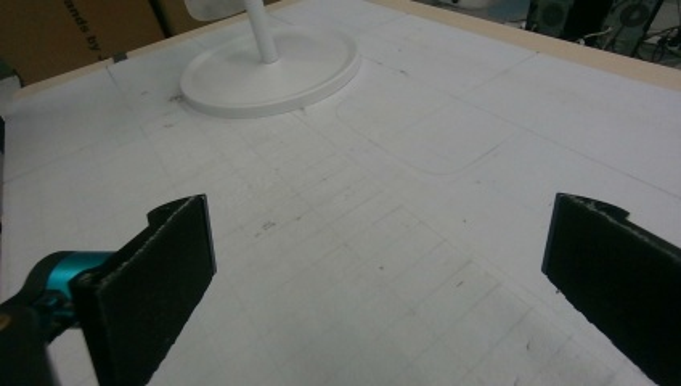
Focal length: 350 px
Q1. how far away is the spot at (39, 106) from the camera in this shot
A1. around 41.8 centimeters

Q2. Find which of the spot at (559, 131) and the spot at (322, 344) lies farther from the camera.
A2. the spot at (559, 131)

Q3. Give me the range from the camera to the spot at (524, 50).
A3. around 37.8 centimeters

Q4. Depth ordering question: the spot at (97, 102) in front of the spot at (164, 293) relative to the camera?
A4. no

Q5. Tell me if the spot at (212, 50) is nearer to the camera than 20 centimeters.
A5. no

